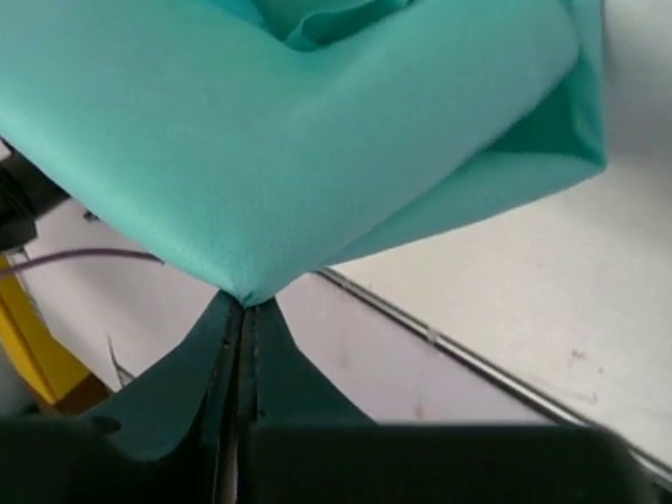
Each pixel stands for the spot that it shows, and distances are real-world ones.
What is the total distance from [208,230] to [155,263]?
0.511 metres

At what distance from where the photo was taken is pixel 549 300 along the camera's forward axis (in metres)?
0.330

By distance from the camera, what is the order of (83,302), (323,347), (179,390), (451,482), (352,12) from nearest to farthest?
(451,482), (179,390), (352,12), (323,347), (83,302)

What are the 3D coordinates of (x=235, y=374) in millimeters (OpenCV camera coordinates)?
(-14, 17, 94)

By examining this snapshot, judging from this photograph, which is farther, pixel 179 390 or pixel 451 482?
pixel 179 390

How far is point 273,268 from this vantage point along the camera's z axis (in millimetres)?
142

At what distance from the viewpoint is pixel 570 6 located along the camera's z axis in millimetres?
225

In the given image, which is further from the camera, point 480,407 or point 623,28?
point 480,407

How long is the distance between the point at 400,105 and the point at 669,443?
0.820 feet

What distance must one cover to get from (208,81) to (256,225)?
0.063m

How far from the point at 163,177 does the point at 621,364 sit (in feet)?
0.823

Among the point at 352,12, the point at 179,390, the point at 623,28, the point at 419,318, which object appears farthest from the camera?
the point at 419,318

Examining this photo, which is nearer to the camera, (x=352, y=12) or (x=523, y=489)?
(x=523, y=489)

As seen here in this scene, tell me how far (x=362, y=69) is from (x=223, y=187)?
6.1 centimetres

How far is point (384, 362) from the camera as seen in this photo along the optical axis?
0.458m

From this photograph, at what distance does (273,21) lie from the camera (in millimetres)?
291

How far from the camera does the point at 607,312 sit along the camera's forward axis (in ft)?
1.020

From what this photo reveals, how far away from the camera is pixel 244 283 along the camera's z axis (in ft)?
0.445

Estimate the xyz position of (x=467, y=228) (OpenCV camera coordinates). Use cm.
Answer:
(6.3, -1.2, 33.5)

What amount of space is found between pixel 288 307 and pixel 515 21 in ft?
1.075

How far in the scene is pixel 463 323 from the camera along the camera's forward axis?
383 millimetres

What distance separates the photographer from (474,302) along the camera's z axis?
14.44 inches

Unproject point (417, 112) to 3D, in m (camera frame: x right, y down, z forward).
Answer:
(0.021, -0.037, 0.178)
